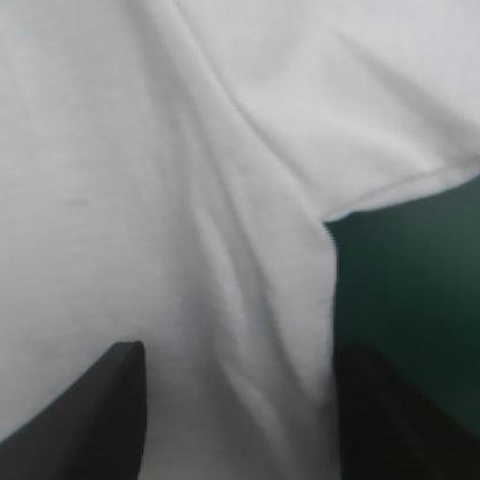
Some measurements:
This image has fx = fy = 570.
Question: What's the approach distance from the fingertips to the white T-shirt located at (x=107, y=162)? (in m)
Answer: 0.016 metres

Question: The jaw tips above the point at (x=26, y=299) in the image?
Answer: no

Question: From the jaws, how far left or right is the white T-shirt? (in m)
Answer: 0.029 metres left

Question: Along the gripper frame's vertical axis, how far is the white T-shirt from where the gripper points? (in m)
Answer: 0.044 metres up

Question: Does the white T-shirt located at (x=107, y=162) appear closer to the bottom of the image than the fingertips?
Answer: no

